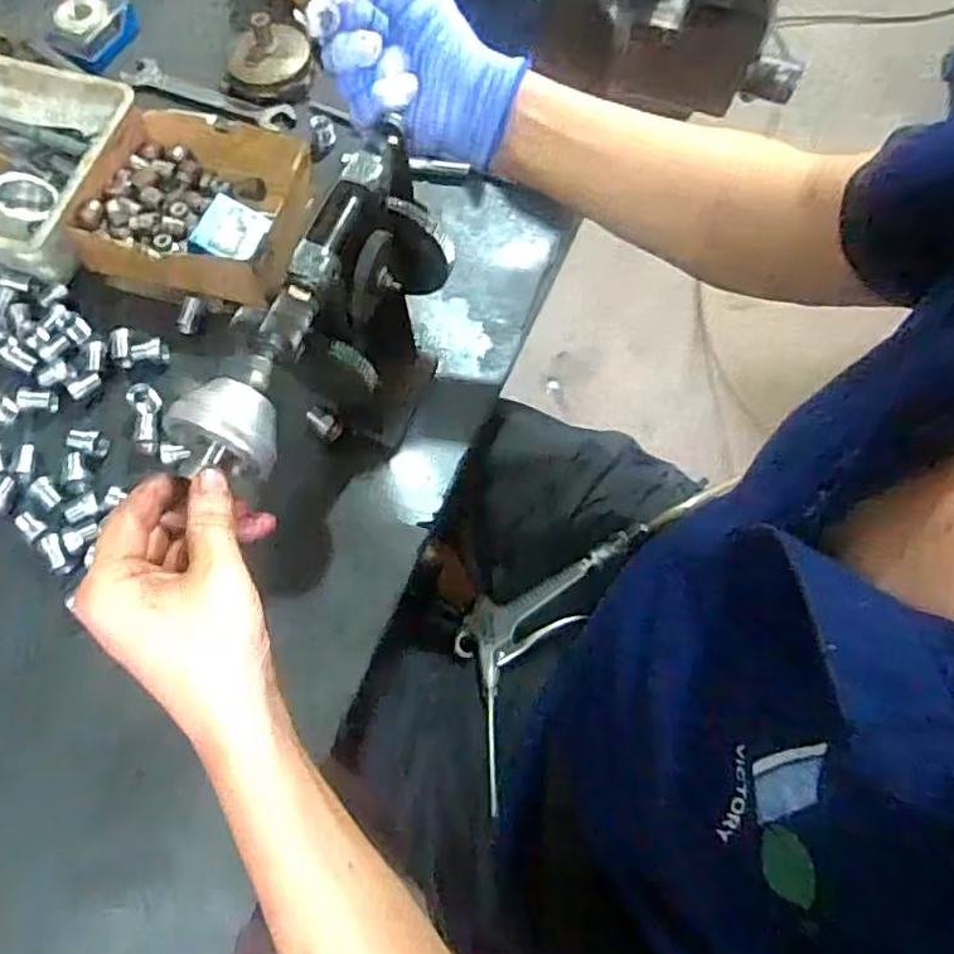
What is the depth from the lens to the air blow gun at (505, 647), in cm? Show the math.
Edges: (737, 478), (492, 817)
Real span parallel to the image plane ~ 33.8 cm
Apparent span = sqrt((737 - 492)**2 + (817 - 478)**2) = 418 px
Focal length ~ 710 px
Distance = focal length * real span / apparent span = 710 * 33.8 / 418 = 57.4 cm
